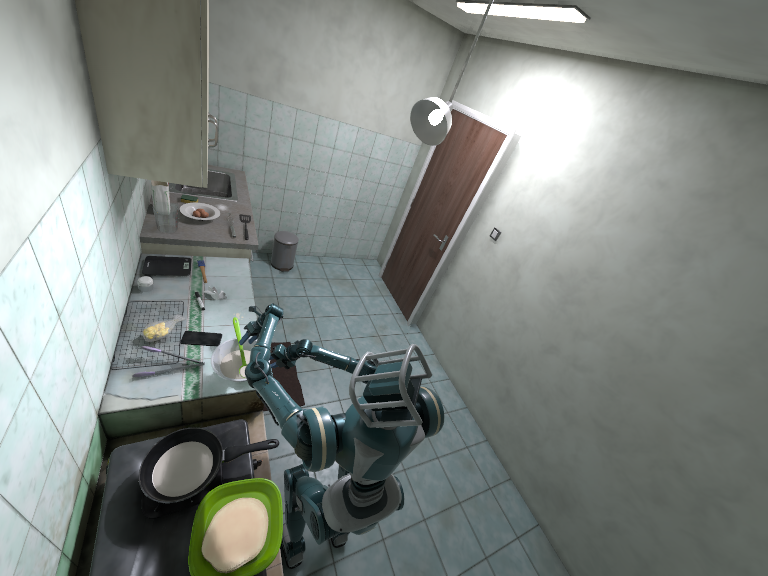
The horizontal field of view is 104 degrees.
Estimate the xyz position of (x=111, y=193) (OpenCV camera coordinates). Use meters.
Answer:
(-1.098, -0.381, 1.214)

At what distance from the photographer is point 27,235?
0.659 meters

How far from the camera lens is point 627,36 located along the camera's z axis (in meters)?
1.372

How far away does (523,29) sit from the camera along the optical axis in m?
1.918

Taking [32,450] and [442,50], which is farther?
[442,50]

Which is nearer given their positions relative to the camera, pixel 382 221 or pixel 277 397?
pixel 277 397

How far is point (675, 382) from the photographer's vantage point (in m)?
1.498

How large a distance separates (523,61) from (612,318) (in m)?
1.941

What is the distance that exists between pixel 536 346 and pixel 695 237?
3.410 feet

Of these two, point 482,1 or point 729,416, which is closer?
point 729,416

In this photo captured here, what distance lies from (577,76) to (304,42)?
199.4cm

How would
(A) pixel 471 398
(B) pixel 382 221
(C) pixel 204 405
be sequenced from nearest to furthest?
(C) pixel 204 405 → (A) pixel 471 398 → (B) pixel 382 221

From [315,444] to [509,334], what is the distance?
6.134ft

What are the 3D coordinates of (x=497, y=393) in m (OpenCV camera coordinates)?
(0.912, 0.848, 2.422)

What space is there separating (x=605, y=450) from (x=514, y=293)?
109.4 cm

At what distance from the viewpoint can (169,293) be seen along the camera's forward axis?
5.194ft

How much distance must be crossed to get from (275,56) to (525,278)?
2571 millimetres

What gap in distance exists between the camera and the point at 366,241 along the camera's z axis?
3906mm

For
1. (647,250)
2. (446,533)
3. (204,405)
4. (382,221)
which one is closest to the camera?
(204,405)

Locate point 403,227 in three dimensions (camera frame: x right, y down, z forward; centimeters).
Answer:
(22.1, -68.7, 342.0)

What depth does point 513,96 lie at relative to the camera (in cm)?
230.7

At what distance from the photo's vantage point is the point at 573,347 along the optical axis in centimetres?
191.8

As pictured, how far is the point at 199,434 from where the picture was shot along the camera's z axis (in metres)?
1.106
